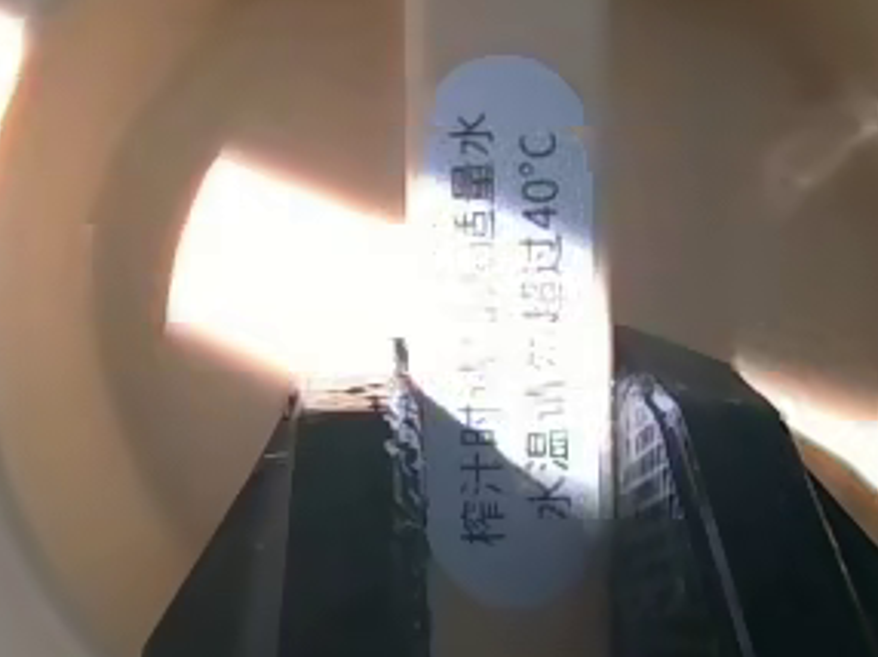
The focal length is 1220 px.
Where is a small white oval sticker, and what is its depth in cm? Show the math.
Pixel: (508, 330)
Edge pixels: (509, 56), (509, 606)
Size in the image = 606 - 56 = 550 px
Physical size ~ 4.2 cm
Depth = focal length * physical size / size in the image = 1220 * 4.2 / 550 = 9.3 cm
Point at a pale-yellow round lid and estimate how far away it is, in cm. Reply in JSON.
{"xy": [19, 305], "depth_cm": 10.6}
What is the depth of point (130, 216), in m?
0.116
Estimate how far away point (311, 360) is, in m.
0.112
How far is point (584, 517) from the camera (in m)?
0.089
